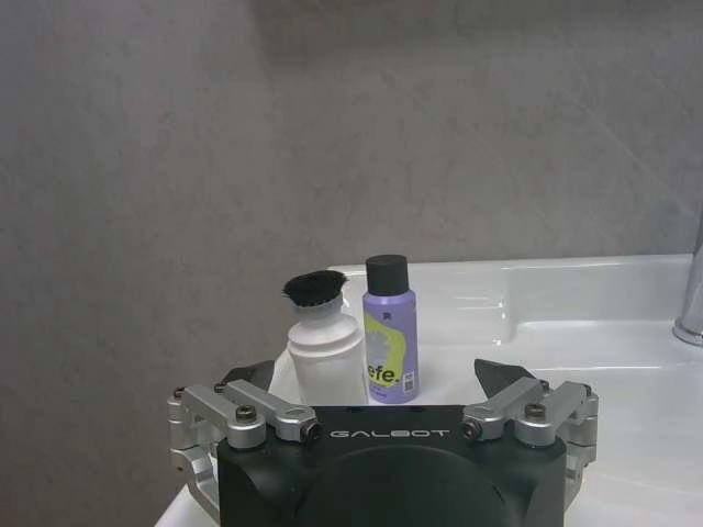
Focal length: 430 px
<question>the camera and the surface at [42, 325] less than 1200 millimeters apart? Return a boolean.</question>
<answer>true</answer>
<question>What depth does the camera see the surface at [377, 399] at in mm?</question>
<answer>365 millimeters</answer>
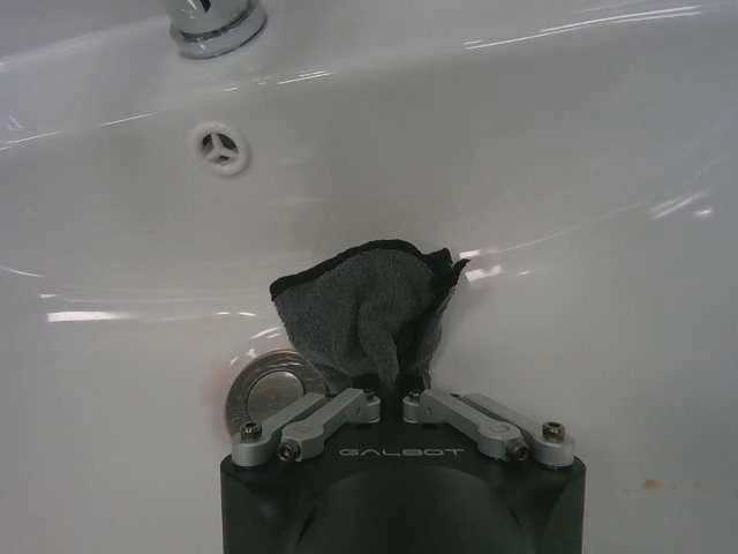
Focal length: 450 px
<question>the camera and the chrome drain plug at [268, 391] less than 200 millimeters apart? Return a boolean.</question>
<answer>false</answer>
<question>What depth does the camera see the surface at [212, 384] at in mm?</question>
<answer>277 millimeters</answer>
